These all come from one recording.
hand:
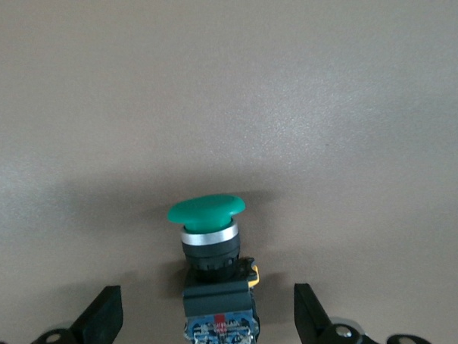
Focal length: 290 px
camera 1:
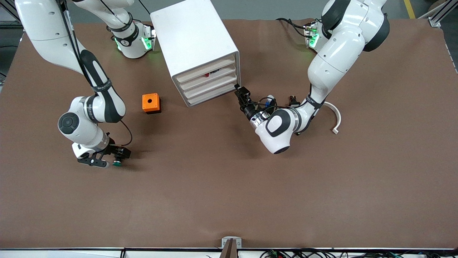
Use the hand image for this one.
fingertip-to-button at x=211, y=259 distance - 3.2 cm
